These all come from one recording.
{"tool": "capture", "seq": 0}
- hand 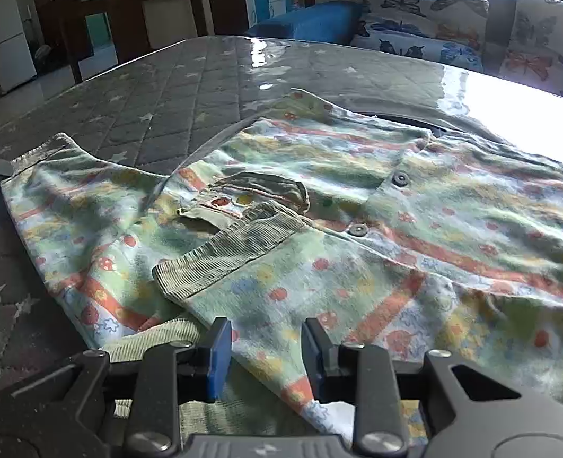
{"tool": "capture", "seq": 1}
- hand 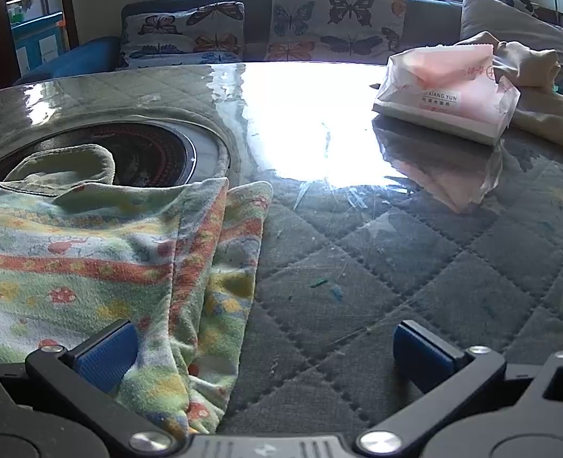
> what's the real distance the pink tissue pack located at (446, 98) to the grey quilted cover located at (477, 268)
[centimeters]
My estimate is 18.1 centimeters.
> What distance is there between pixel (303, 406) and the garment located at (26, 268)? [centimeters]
They're about 15.1 centimeters apart.
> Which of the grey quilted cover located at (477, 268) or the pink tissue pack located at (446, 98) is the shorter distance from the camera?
The grey quilted cover, it seems.
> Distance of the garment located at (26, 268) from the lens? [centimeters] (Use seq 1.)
The camera is 17.2 centimeters from the garment located at (26, 268).
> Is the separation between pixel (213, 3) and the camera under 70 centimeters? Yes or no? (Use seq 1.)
no
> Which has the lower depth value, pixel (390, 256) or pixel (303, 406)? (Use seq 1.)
Looks like pixel (303, 406).
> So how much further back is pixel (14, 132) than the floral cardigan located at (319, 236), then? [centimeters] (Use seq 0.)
Roughly 26.4 centimeters farther from the camera.
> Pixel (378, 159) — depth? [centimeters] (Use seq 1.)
Depth: 28.9 centimeters.
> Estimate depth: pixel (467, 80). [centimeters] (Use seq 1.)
About 29.5 centimeters from the camera.
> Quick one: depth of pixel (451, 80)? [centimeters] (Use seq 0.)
Somewhere near 48.7 centimeters.
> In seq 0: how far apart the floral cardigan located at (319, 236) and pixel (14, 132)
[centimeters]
approx 53.9 centimeters
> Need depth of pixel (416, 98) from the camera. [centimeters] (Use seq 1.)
Roughly 32.8 centimeters.
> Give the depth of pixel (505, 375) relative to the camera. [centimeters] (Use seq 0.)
It's about 16.0 centimeters away.
